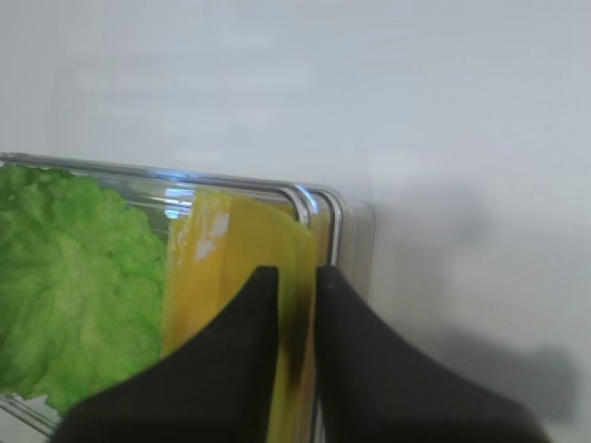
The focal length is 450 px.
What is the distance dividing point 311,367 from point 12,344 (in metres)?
0.177

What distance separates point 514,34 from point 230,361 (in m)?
0.156

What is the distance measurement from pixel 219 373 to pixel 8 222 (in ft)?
0.675

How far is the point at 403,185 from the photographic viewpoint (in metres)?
0.185

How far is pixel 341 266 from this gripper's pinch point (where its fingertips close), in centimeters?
4.1

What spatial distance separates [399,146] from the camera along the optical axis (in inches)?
7.30

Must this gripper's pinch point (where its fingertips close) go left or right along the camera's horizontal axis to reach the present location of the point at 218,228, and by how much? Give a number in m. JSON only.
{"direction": "left", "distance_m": 0.030}

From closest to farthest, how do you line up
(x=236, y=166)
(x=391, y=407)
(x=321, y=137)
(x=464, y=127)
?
(x=391, y=407) < (x=464, y=127) < (x=321, y=137) < (x=236, y=166)

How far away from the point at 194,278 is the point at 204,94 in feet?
0.340

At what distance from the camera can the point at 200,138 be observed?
0.778 feet

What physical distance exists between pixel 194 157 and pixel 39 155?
0.443 ft

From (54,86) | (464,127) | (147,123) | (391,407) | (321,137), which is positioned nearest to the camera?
(391,407)

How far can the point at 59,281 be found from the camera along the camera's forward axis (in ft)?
0.760

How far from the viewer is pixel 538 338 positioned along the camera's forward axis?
16.1 centimetres

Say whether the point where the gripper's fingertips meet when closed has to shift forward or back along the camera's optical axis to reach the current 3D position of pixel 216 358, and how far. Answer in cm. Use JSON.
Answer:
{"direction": "back", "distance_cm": 5.0}

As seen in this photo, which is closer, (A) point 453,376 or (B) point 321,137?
(A) point 453,376

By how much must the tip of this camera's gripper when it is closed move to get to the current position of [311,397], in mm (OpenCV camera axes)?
(5, 34, 18)

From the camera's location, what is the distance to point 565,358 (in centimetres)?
15.7

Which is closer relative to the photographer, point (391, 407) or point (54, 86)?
point (391, 407)

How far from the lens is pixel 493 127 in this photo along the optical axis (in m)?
0.168

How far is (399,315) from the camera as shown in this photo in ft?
0.608

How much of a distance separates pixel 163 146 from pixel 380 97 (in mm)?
125

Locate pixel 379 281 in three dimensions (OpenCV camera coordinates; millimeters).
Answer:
(34, 31, 189)

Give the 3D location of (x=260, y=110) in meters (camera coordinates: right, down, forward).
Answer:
(-0.018, -0.047, 0.219)

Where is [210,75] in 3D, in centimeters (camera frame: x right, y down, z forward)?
(-4.5, -6.9, 23.4)

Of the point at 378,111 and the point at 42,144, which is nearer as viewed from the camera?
the point at 378,111

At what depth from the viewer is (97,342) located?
0.222 metres
